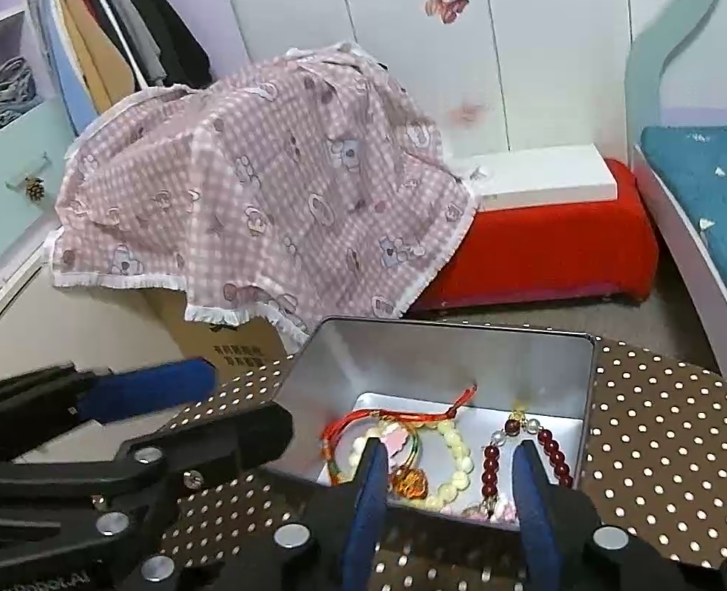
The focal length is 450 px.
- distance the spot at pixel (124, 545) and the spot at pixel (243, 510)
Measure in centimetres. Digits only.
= 20
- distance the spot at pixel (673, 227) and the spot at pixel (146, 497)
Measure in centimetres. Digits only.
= 111
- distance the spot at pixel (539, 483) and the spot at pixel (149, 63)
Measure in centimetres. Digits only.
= 135
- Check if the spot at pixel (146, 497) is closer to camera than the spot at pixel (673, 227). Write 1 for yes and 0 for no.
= 1
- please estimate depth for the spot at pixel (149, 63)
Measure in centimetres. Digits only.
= 104
